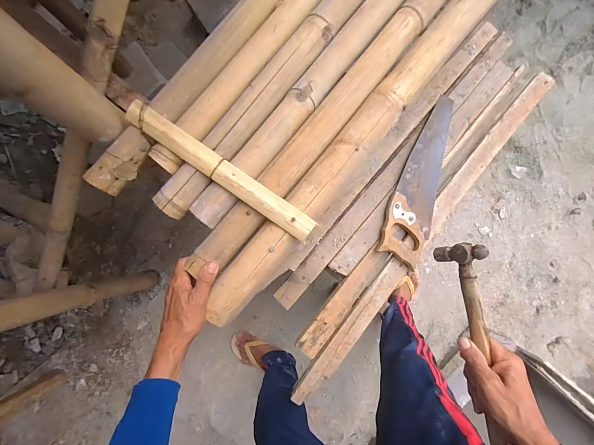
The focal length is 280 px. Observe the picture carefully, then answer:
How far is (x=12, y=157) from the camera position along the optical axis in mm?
1362

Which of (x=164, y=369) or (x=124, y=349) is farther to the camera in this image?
(x=124, y=349)

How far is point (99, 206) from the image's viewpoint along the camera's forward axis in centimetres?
119.5

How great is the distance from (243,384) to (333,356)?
0.57 metres

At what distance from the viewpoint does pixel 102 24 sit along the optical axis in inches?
15.93

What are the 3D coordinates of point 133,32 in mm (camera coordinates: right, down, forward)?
(-778, -904, 1342)

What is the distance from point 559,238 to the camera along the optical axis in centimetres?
121.9

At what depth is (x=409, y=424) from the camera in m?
0.55

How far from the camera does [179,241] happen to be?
1152 mm

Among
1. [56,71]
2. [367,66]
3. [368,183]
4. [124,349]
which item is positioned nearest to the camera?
[56,71]

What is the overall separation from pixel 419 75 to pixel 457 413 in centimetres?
63.2

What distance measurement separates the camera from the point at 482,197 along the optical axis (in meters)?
1.22

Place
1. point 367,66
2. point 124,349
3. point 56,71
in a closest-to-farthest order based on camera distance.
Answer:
point 56,71 < point 367,66 < point 124,349

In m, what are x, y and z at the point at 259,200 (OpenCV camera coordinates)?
(-0.056, -0.033, 0.421)

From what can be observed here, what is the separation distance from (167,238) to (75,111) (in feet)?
2.79

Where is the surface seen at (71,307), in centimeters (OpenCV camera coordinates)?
(-57.1, 21.5, 71.6)

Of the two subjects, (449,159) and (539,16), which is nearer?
(449,159)

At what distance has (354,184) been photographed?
0.75m

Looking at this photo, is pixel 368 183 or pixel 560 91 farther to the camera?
pixel 560 91

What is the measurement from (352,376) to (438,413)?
2.104 feet

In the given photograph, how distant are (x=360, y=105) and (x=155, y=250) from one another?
99.7 cm

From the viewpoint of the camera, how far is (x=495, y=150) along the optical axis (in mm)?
777

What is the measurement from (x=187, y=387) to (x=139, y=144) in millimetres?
1027
